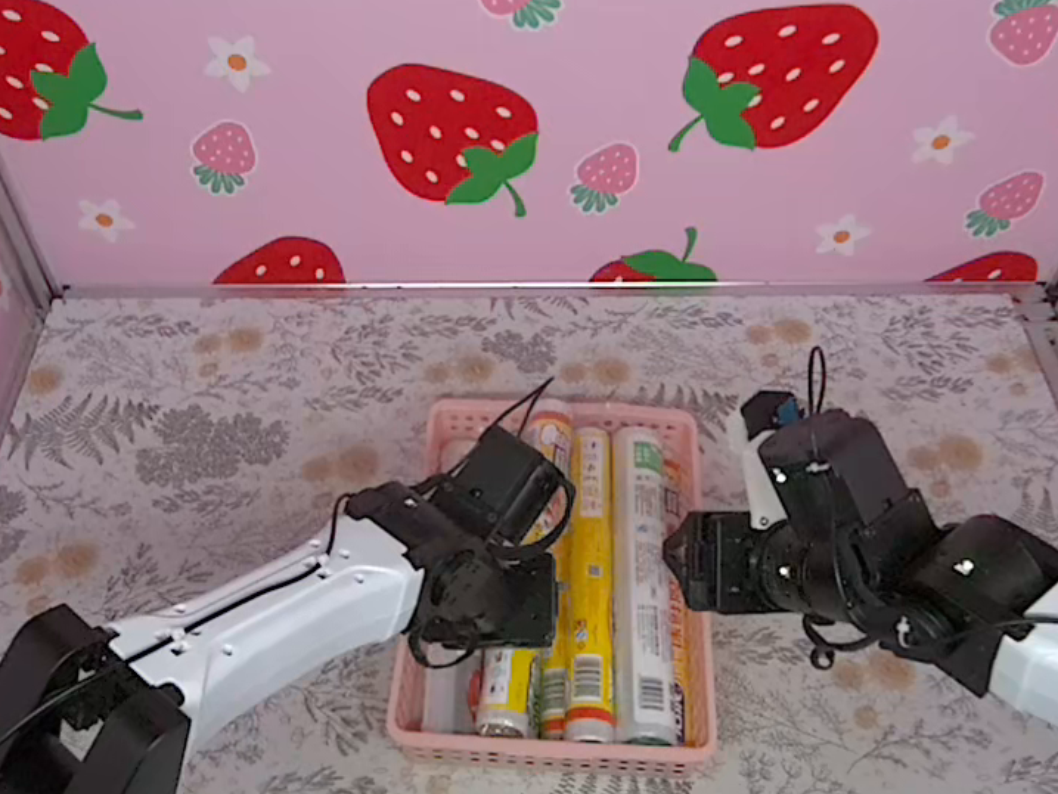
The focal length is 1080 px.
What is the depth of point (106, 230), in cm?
120.9
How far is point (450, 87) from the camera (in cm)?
108.2
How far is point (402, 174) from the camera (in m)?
1.16
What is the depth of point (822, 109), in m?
1.10
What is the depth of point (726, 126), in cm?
110.7
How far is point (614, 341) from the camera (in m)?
1.20
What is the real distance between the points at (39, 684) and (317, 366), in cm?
72.0
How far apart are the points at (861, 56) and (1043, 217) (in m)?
0.32
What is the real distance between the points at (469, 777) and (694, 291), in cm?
61.8
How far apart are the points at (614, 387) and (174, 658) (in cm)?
72.8
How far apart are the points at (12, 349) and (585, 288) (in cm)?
66.1
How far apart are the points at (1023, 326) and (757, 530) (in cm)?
67.7
